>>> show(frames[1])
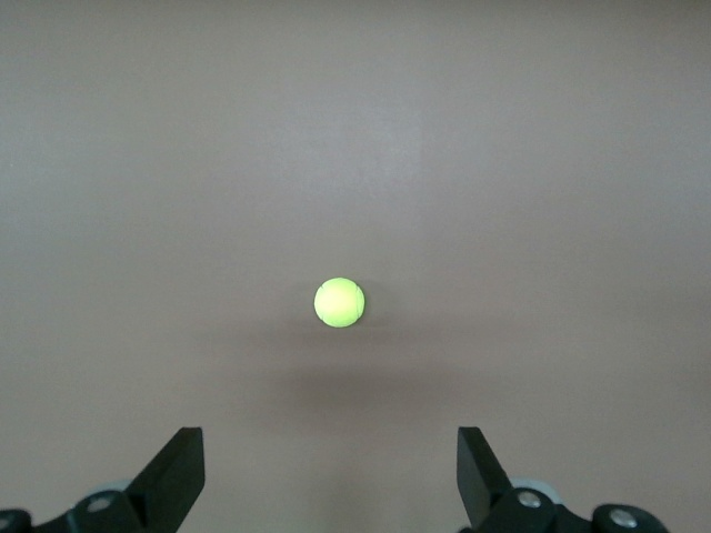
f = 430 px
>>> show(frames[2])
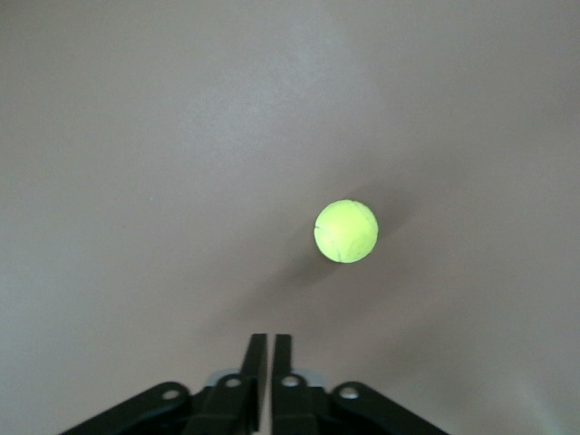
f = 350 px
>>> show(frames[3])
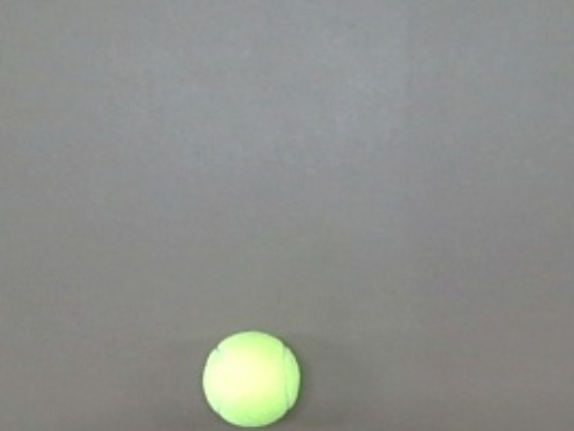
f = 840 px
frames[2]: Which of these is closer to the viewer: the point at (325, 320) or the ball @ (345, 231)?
ball @ (345, 231)
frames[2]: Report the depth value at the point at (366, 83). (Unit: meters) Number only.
0.373
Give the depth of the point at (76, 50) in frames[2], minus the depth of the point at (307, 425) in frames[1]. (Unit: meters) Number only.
-0.270
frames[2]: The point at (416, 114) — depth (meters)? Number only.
0.379
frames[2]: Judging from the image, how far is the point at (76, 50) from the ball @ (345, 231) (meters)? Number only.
0.335
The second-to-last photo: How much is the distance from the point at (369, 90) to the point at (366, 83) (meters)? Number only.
0.007
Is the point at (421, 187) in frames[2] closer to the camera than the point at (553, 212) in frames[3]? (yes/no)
Yes
